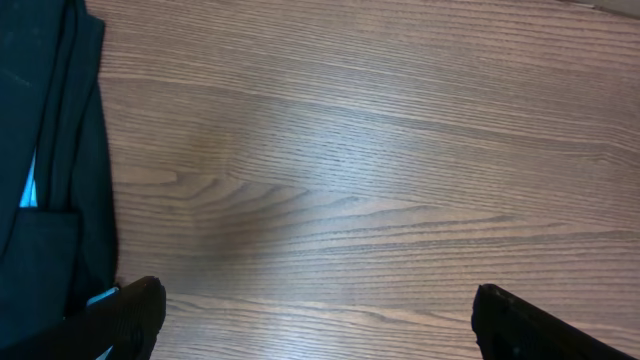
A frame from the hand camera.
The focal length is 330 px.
Operator: Work out how far the spot at pixel column 112, row 134 is from the camera's viewpoint.
A) 539 millimeters
B) 313 millimeters
C) 182 millimeters
Robot: B
Operator: Can you tell how far the spot at pixel column 537, row 161 is from the camera?
A) 381 millimeters
B) 689 millimeters
Robot: A
Operator: From where this photo was taken, how far away is the spot at pixel column 263, row 76?
A) 332 millimeters
B) 230 millimeters
Robot: A
Operator: What distance is the spot at pixel column 119, row 172 from the camera at?
A) 984 millimeters
B) 557 millimeters
C) 315 millimeters
Robot: C
Operator: What is the distance between the camera and the spot at pixel column 115, row 67?
A) 208 millimeters
B) 311 millimeters
Robot: B
